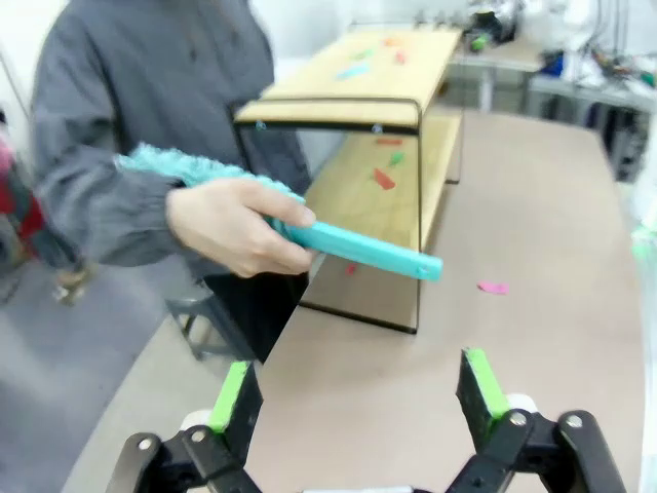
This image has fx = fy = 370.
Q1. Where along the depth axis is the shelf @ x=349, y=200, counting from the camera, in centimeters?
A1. Somewhere near 53.4 centimeters.

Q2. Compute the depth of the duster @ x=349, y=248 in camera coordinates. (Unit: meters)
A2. The duster @ x=349, y=248 sits about 0.318 meters away.

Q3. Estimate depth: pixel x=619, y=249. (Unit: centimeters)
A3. Roughly 58.5 centimeters from the viewpoint.

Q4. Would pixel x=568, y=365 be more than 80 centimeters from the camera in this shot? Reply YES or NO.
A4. NO

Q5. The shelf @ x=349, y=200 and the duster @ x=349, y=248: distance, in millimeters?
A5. roughly 227 millimeters

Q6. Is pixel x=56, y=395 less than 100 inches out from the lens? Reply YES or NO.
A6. YES

